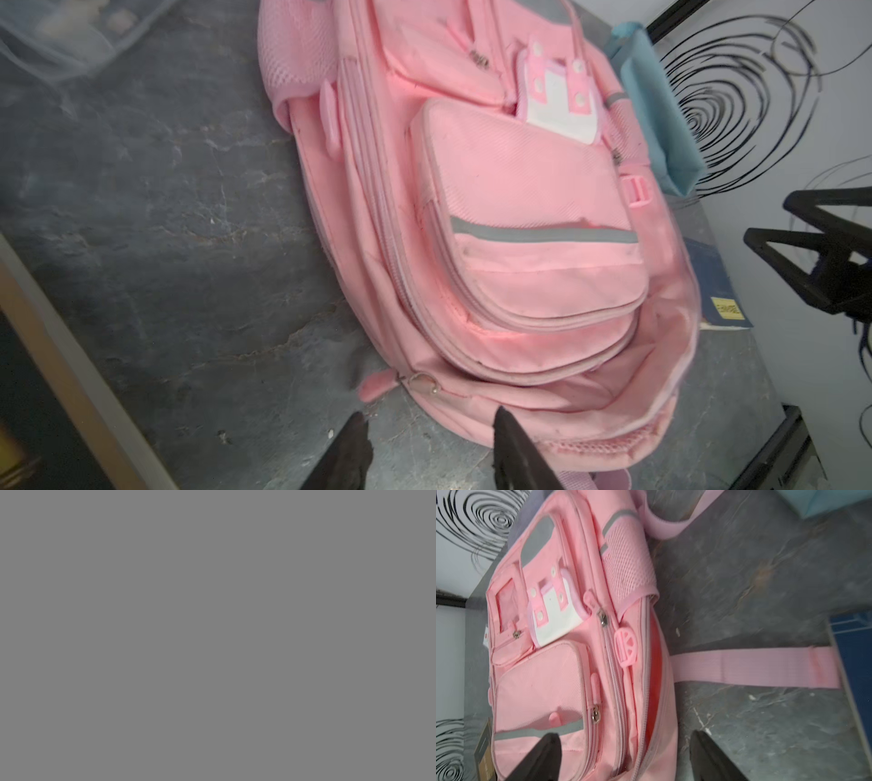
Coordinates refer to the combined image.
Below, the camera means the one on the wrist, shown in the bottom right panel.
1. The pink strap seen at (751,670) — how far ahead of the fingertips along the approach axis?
About 7.3 cm
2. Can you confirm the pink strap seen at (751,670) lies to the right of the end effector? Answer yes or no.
Yes
